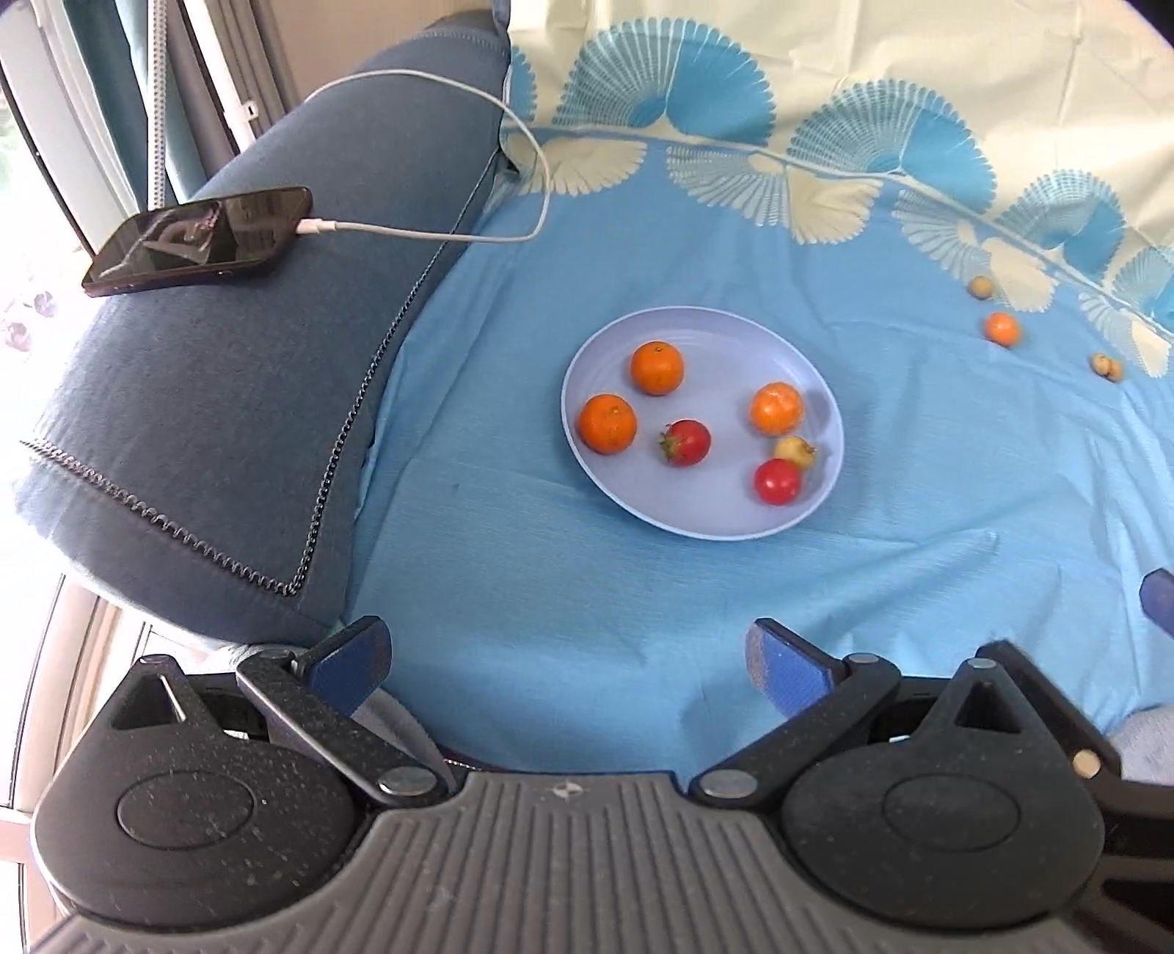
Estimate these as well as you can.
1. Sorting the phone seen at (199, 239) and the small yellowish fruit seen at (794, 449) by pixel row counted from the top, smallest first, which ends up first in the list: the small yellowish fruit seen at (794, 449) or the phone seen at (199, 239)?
the phone
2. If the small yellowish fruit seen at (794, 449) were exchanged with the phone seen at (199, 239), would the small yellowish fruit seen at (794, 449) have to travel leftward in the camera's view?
yes
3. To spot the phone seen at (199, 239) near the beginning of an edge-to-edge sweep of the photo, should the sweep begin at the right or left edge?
left
